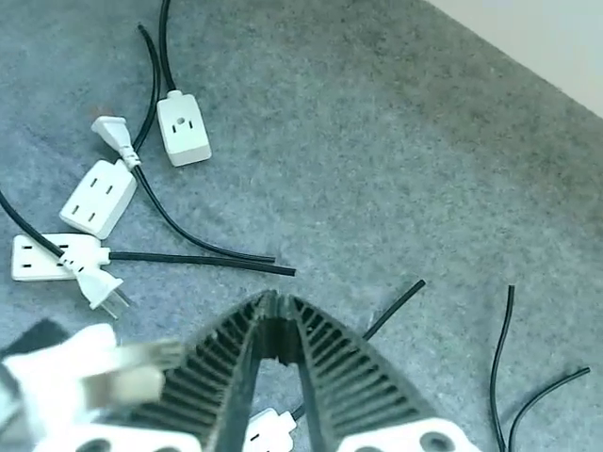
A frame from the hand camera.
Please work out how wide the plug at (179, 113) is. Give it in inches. Roughly 1.2 in
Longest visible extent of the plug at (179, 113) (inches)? Roughly 2.4 in
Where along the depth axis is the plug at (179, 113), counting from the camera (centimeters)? Roughly 32.4 cm
